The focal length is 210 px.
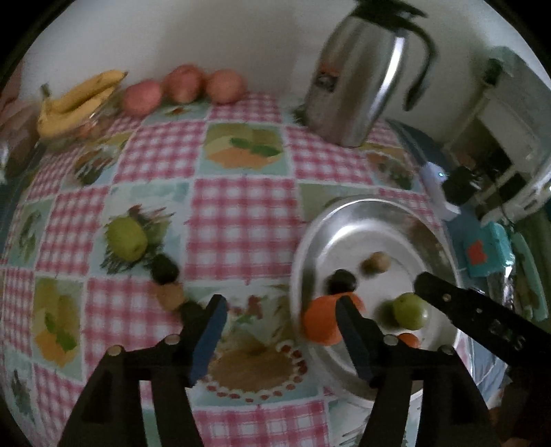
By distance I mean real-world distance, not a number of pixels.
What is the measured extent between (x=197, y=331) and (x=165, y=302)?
0.095m

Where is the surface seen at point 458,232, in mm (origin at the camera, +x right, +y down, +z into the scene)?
(334, -17, 288)

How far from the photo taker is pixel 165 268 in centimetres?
16.3

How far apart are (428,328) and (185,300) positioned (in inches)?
10.68

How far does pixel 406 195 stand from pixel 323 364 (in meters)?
0.277

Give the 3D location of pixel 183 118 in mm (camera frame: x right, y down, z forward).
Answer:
(-153, -199, 274)

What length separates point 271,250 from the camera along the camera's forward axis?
0.687 feet

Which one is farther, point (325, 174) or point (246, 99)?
point (246, 99)

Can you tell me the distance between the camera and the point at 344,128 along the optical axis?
0.279 m

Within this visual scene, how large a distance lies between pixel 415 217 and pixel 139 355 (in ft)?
0.966

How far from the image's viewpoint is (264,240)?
8.37 inches

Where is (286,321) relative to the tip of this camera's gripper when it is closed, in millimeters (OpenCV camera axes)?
(7, 38, 53)

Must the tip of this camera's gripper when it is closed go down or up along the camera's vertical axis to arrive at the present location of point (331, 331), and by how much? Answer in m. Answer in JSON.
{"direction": "down", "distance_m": 0.029}

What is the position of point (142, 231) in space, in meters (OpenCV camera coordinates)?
(-0.129, -0.010, 0.170)

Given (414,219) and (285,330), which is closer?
(285,330)

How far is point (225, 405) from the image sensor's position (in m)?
0.140

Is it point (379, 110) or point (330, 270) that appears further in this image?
point (379, 110)

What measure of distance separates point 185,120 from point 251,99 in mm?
134

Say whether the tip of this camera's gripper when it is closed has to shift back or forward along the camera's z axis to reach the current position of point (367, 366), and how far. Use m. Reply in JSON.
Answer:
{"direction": "back", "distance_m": 0.065}

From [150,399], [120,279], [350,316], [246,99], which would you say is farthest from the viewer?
[246,99]

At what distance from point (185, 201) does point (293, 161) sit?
0.147 meters

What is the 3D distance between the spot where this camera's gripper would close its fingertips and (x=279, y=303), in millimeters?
63

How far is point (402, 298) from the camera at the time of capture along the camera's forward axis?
18.6cm

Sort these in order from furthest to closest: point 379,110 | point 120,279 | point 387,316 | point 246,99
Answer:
point 246,99, point 379,110, point 387,316, point 120,279

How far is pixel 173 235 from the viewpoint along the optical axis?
19.8 cm

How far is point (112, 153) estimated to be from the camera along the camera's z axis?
0.224 meters

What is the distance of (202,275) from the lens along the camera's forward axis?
0.187 metres
